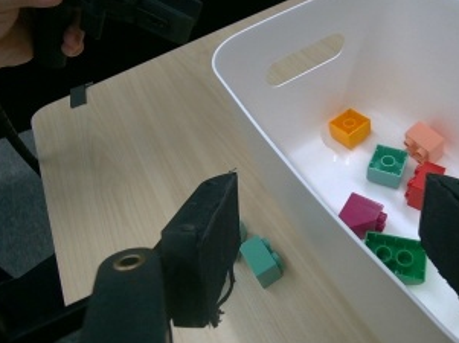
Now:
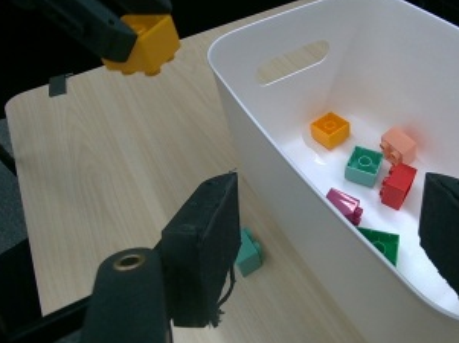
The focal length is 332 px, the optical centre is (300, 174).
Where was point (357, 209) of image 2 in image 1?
[381, 214]
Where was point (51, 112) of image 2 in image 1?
[72, 122]
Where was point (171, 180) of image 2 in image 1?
[189, 188]
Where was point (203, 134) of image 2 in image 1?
[219, 139]
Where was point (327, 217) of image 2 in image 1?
[343, 238]
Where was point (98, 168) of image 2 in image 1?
[118, 178]
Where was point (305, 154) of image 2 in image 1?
[323, 156]
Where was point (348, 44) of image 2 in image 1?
[365, 36]
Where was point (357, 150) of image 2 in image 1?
[379, 149]
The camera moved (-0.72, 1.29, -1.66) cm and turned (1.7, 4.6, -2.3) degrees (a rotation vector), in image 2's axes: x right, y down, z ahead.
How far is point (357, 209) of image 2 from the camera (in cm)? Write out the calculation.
Same point in image 1: (381, 214)
Lens distortion: small
With the camera's turn undone = (381, 214) rotated by (-1.7, -4.6, 2.3) degrees = (352, 226)
Disparity in y = 226 - 209 = 17 px
Pixels from centre = 226 - 174 = 52 px
Depth = (focal length * move down - pixels from centre * move ahead) / disparity = (332 * 1.29 - 52 * (-1.66)) / 17 = (428.28 - (-86.32)) / 17 = 514.6 / 17 = 30.3 cm
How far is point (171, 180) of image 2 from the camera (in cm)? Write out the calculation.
Same point in image 1: (189, 188)
Lens distortion: small
With the camera's turn undone = (189, 188) rotated by (-1.7, -4.6, 2.3) degrees = (158, 193)
Disparity in x = 158 - 171 = -13 px
Pixels from centre = 158 - 300 = -142 px
Depth = (focal length * move right - pixels from centre * move ahead) / disparity = (332 * (-0.72) - (-142) * (-1.66)) / (-13) = (-239.04 - 235.72) / (-13) = -474.76 / (-13) = 36.5 cm
